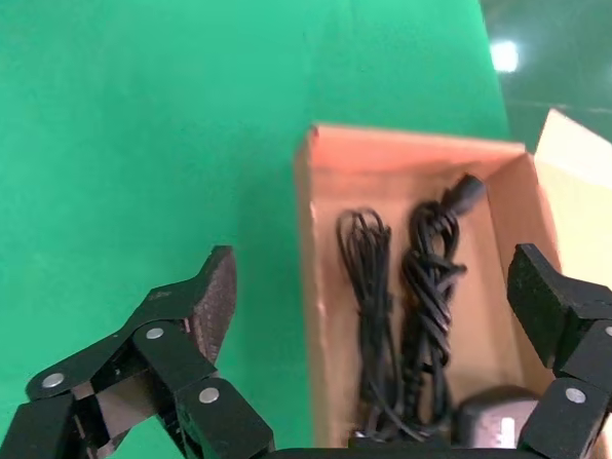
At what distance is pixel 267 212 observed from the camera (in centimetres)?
29.7

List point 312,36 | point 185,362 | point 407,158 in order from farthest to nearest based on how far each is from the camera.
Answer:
point 312,36, point 407,158, point 185,362

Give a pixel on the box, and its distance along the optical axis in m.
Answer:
(315, 297), 0.265 m

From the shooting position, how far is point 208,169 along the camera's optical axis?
0.971ft

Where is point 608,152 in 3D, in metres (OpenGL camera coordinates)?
(0.281, 0.072, -0.392)

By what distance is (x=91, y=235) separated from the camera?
0.863 feet

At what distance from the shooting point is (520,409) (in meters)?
0.27

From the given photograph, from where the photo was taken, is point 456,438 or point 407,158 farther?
point 407,158

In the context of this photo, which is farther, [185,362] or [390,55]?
[390,55]

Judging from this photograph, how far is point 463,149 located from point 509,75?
15.7 cm

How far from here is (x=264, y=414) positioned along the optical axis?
25.7cm

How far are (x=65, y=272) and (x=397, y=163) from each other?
0.22 m

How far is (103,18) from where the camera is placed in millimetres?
314

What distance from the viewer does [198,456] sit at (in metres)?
0.08

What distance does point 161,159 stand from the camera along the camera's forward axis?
29.0 centimetres

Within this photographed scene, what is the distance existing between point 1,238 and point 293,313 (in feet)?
0.53

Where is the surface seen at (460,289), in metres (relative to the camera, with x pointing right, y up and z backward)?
(0.111, -0.043, -0.313)

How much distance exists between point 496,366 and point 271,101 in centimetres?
24.8
